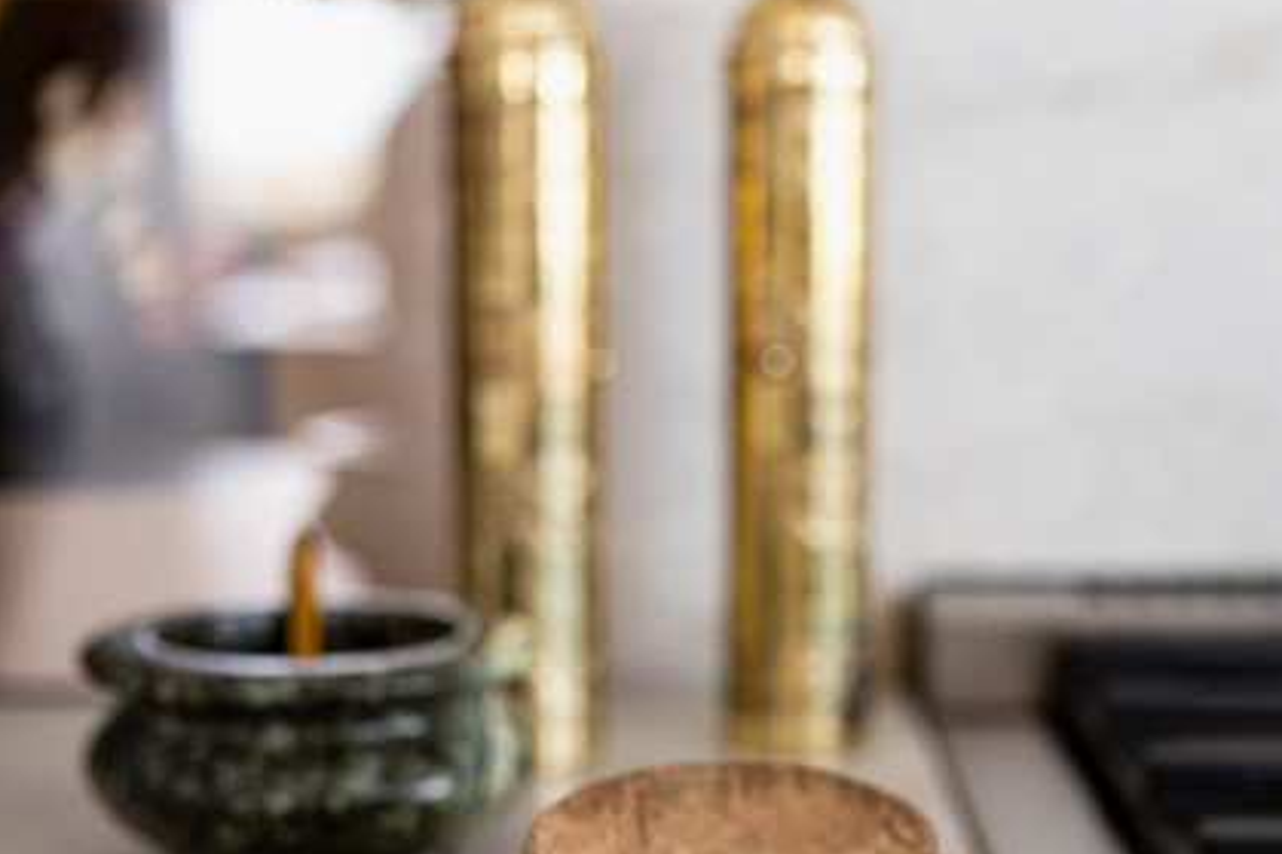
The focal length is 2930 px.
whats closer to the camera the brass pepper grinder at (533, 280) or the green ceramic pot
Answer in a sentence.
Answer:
In the comparison between the brass pepper grinder at (533, 280) and the green ceramic pot, the closer to the camera is the green ceramic pot.
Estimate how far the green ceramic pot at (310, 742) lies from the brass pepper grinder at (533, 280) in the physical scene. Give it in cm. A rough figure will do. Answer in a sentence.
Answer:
The Euclidean distance from the brass pepper grinder at (533, 280) to the green ceramic pot at (310, 742) measures 16 centimetres.
